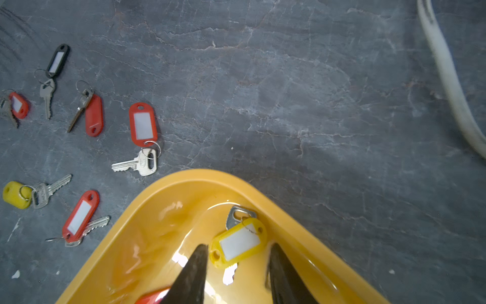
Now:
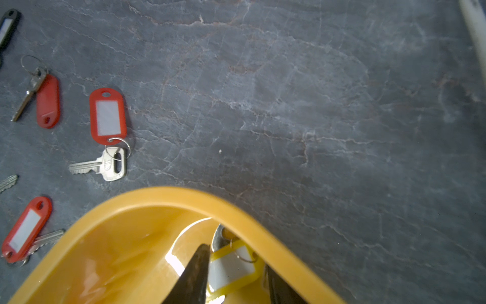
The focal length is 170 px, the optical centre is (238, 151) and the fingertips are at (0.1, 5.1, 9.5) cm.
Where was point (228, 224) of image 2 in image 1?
[244, 194]
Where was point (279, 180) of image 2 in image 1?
[280, 169]
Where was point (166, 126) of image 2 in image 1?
[188, 130]
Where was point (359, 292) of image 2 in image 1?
[348, 256]
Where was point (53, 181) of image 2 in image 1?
[100, 178]
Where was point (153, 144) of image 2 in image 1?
[178, 145]
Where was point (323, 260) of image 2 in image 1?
[318, 231]
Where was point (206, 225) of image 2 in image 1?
[220, 209]
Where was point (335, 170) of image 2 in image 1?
[325, 159]
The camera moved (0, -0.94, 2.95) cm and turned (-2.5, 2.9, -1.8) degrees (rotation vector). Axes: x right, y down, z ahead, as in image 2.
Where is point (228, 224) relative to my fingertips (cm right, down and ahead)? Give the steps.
In image 1: (244, 194)
Lens distortion: small
Corrected for the turn = (244, 194) rotated by (2.5, -2.9, 1.8) degrees = (234, 186)
Shift in y = 186 - 224 = -38 px
Pixels from centre = 186 - 151 = 35 px
Depth = (focal length * move down - pixels from centre * move ahead) / shift = (170 * (-0.94) - 35 * 2.95) / (-38) = (-159.8 - 103.25) / (-38) = -263.05 / (-38) = 6.9 cm
Right of the camera: about -0.4 cm
Down from the camera: about 2.8 cm
Offset = (right, down, depth) - fingertips = (-0.4, 2.8, 6.9) - (0.1, 5.1, 9.5) = (-0.5, -2.3, -2.6) cm
Between the fingers? no
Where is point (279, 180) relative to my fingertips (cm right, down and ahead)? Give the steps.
In image 1: (280, 169)
Lens distortion: small
Corrected for the turn = (280, 169) rotated by (2.5, -2.9, 1.8) degrees = (270, 163)
Shift in y = 163 - 180 = -17 px
Pixels from centre = 163 - 151 = 12 px
Depth = (focal length * move down - pixels from centre * move ahead) / shift = (170 * (-0.94) - 12 * 2.95) / (-17) = (-159.8 - 35.4) / (-17) = -195.2 / (-17) = 11.5 cm
Right of the camera: about 2.8 cm
Down from the camera: about 1.8 cm
Offset = (right, down, depth) - fingertips = (2.8, 1.8, 11.5) - (0.1, 5.1, 9.5) = (2.7, -3.3, 2.0) cm
Between the fingers? no
